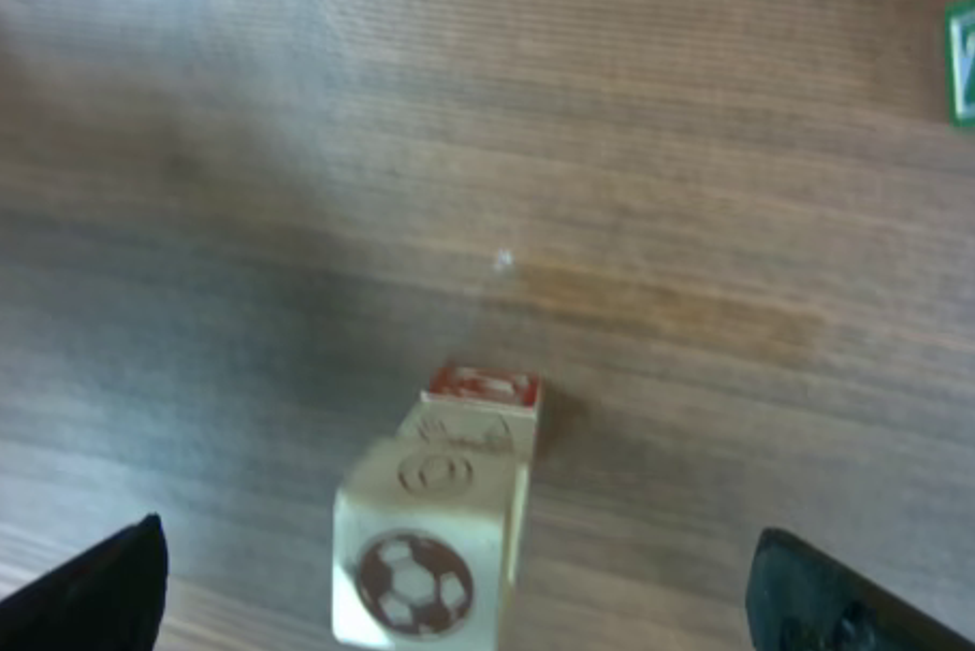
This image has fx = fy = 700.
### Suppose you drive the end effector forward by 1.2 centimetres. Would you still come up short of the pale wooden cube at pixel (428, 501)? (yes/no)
Yes.

